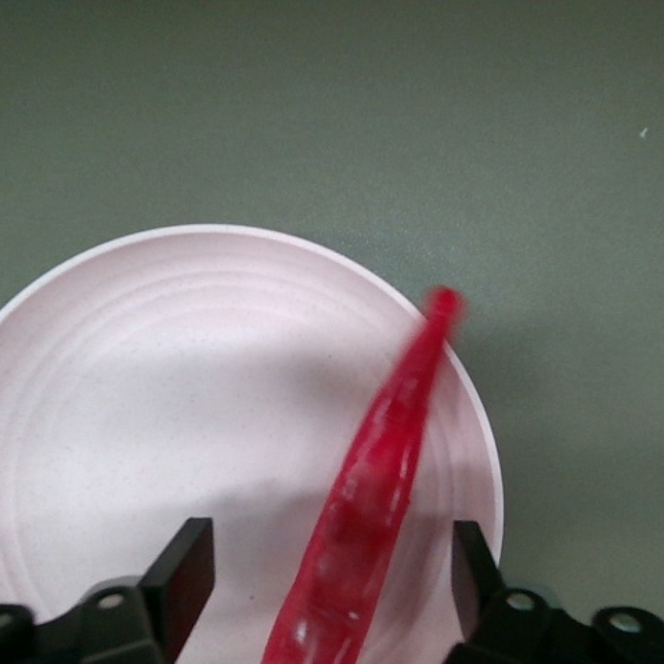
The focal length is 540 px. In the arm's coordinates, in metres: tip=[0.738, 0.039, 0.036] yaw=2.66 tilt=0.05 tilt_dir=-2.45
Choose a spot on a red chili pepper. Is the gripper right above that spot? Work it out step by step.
Red chili pepper: at (327, 612)
Going straight down, the gripper lands at: (336, 512)
Error right in the picture ≈ -0.003 m
Error up in the picture ≈ -0.033 m
Picture right, in the arm's axes = (cos(yaw), sin(yaw)) = (cos(2.66), sin(2.66)) = (-0.886, 0.463)
Picture up, in the arm's axes = (-sin(yaw), cos(yaw)) = (-0.463, -0.886)
Move = error right × picture right + error up × picture up = -0.003 × (-0.886, 0.463) + (-0.033) × (-0.463, -0.886) = (0.018, 0.028) m
Target = tip + move = (0.738, 0.039) + (0.018, 0.028) = (0.756, 0.067) m
Length of the move = √(0.018² + 0.028²) = 0.033 m
Lined up (within 0.02 m)? 0.033 ≥ 0.02, so no
